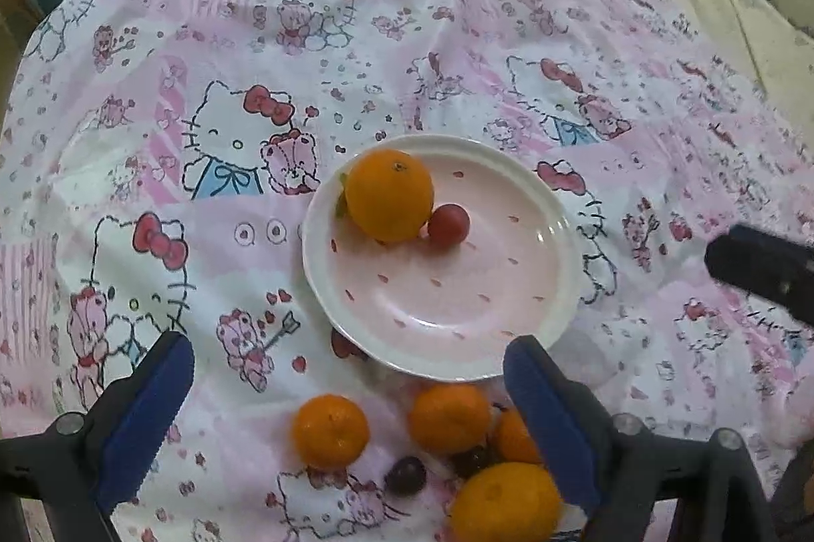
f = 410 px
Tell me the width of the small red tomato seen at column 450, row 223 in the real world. ~1.2 inches.
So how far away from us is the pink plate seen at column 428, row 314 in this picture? ~10.5 inches.
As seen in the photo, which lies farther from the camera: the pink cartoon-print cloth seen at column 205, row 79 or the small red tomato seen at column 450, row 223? The pink cartoon-print cloth.
